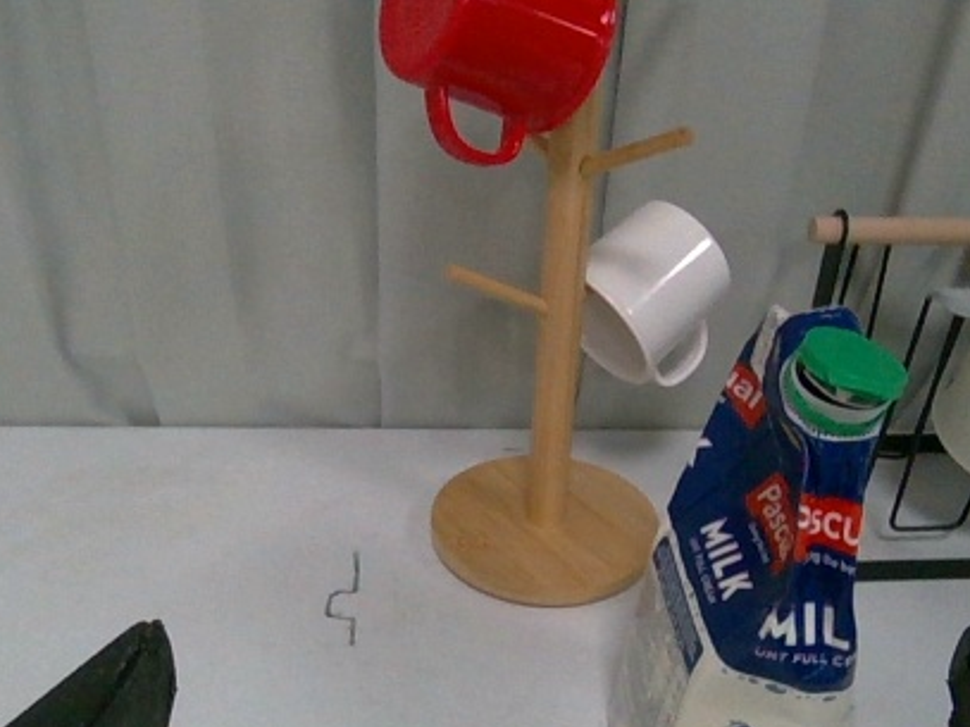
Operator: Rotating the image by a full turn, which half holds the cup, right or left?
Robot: Right.
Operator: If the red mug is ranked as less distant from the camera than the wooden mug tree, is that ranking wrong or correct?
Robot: Correct.
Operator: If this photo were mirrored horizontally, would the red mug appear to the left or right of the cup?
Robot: Right.
